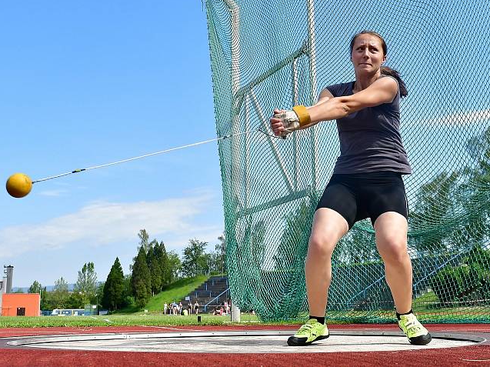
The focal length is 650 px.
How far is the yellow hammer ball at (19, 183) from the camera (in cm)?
469.1
